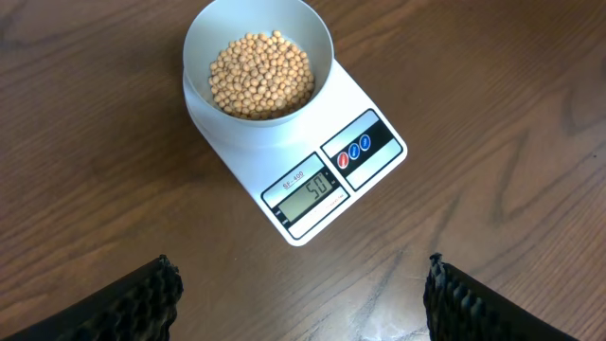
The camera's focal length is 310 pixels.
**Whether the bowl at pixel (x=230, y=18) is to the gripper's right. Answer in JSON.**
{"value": false}

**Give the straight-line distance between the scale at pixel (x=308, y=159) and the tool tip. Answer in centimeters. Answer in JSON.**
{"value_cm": 20.4}

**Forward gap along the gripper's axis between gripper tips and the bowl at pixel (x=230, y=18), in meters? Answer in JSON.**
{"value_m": 0.228}

